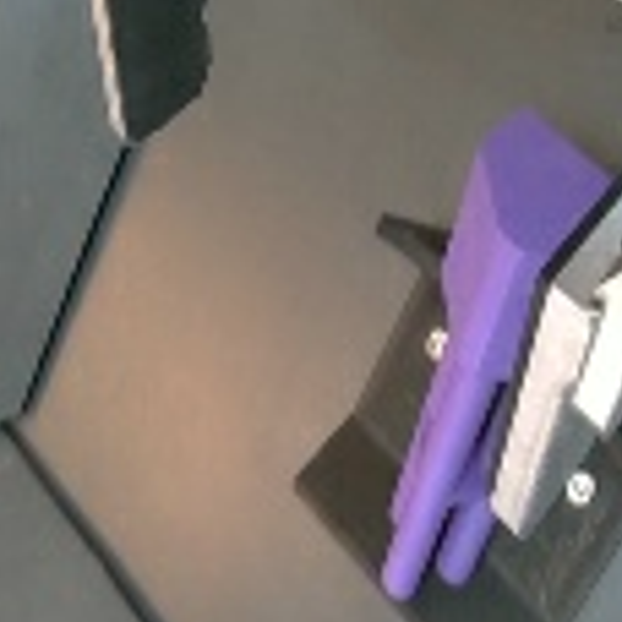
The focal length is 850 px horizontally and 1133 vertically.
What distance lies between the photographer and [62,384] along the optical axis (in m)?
0.49

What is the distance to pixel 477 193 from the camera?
0.879ft

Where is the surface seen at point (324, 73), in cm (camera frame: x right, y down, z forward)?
(0.6, -8.4, 41.5)

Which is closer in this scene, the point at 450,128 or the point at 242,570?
the point at 450,128

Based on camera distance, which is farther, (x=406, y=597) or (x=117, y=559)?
(x=117, y=559)

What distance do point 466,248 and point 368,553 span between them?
0.13 metres

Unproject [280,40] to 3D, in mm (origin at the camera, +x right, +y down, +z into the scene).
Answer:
(-15, -98, 426)

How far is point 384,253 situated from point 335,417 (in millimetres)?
63

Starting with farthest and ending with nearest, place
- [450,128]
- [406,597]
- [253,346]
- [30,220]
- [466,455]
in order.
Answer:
[30,220], [253,346], [450,128], [406,597], [466,455]

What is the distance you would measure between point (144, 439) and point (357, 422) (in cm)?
13.3

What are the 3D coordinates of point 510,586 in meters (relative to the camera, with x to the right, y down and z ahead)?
(0.086, 0.090, 0.364)

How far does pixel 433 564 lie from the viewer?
1.201 feet

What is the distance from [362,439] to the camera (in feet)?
1.29

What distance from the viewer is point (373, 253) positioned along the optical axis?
0.40 meters

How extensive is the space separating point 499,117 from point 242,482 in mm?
183

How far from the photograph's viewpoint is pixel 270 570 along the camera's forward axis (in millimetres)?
429

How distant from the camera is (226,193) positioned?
17.34 inches

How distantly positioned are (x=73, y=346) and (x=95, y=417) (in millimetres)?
34

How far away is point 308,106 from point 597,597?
0.21 metres

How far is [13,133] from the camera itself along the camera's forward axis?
45.1cm

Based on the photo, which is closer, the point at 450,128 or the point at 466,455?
the point at 466,455

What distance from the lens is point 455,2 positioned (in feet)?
1.26

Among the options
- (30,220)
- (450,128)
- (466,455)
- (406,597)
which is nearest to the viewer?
(466,455)
